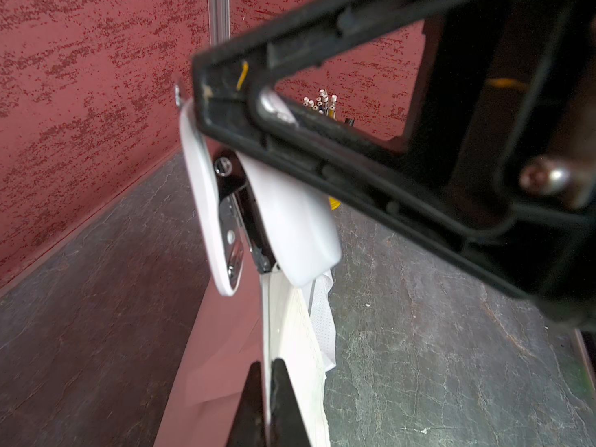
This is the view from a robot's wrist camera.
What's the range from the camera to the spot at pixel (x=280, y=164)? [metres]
roughly 0.060 metres
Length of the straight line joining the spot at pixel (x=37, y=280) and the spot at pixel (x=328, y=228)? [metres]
roughly 0.446 metres
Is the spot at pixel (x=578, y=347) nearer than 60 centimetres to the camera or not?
yes
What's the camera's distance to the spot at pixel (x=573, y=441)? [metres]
roughly 0.347 metres
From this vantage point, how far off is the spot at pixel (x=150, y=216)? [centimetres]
roughly 43.4 centimetres
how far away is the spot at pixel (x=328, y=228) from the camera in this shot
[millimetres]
roughly 78 millimetres
